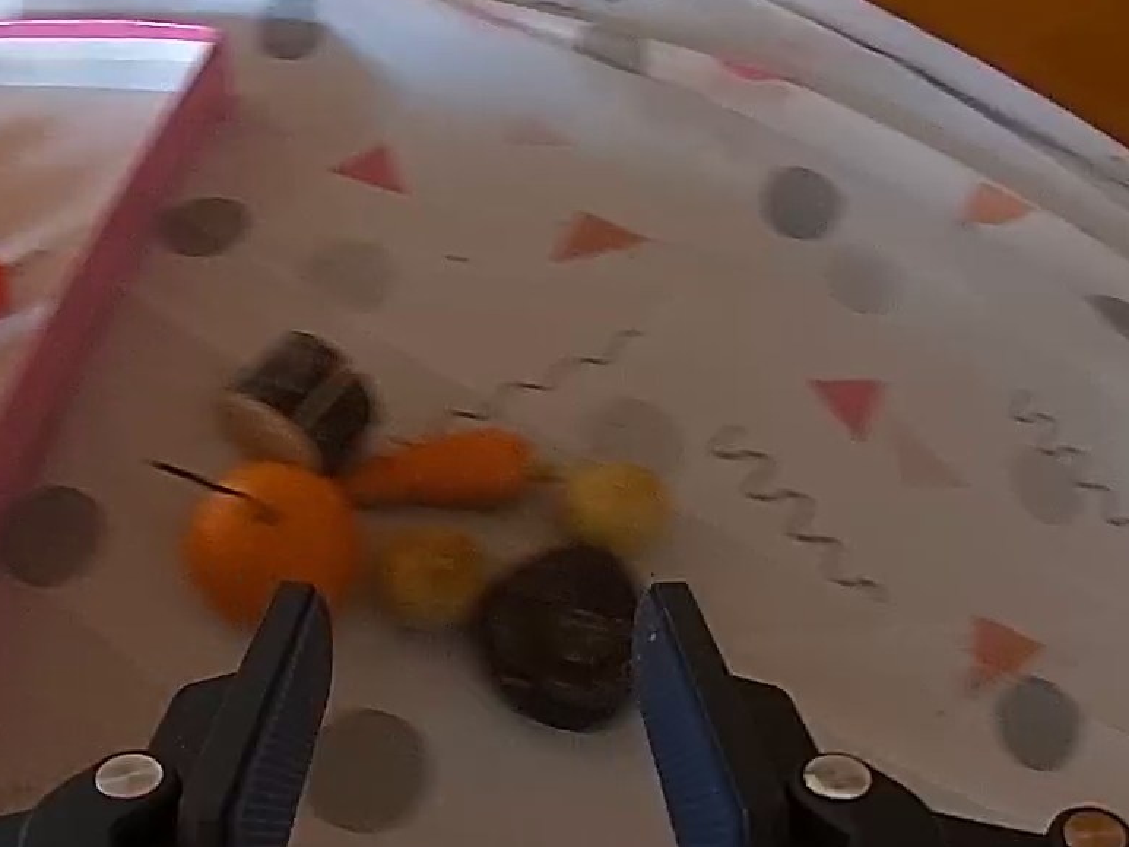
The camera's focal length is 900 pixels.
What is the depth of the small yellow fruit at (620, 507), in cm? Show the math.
Actual size ≈ 2.9 cm
Opposite edges: (564, 480), (665, 528)
Apparent size = √((665 - 564)² + (528 - 480)²) = 112 px
Distance = focal length × actual size / apparent size = 900 × 2.9 / 112 = 23.3 cm
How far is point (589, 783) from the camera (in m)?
0.20
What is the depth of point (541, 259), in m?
0.30
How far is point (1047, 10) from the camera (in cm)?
33.9
